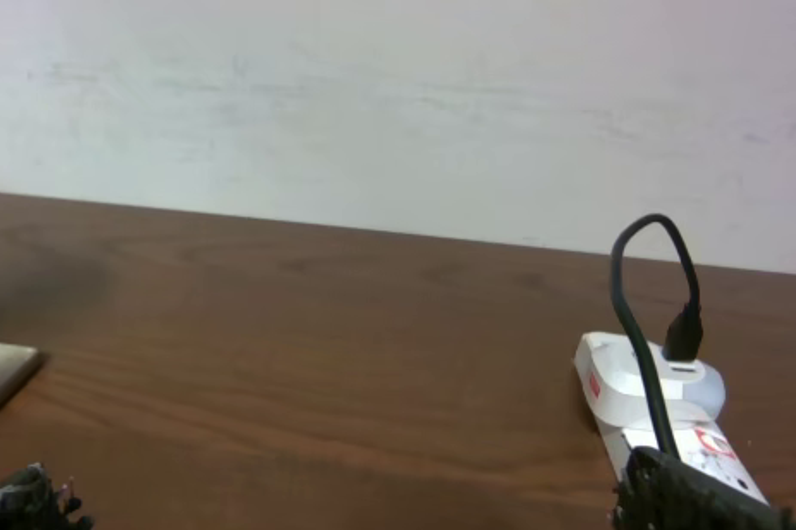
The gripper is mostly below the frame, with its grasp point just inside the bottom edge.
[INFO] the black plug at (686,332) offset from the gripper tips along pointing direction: 22.2 centimeters
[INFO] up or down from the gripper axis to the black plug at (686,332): down
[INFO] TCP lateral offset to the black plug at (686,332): 21.3 centimeters right
